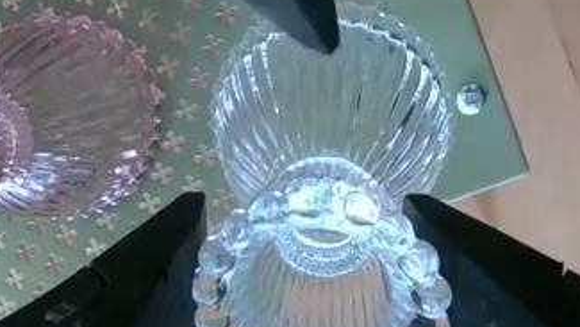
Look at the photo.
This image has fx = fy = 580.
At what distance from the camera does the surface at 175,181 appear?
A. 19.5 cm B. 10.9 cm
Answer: A
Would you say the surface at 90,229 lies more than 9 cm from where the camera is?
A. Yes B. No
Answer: A
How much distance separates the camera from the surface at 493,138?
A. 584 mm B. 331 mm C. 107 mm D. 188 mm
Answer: D
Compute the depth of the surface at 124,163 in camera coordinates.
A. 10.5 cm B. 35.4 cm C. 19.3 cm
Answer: C
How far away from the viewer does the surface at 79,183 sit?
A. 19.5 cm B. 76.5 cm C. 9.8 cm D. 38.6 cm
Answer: A
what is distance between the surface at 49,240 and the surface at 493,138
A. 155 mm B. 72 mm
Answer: A
